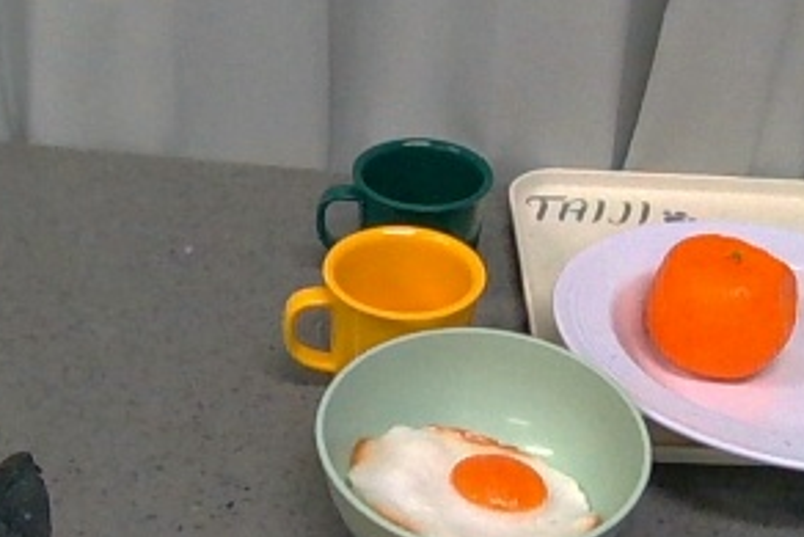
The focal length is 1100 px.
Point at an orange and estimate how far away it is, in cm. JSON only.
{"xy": [720, 307], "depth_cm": 53.7}
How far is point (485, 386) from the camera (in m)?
0.497
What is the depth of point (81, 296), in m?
0.607
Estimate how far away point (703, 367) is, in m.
0.553
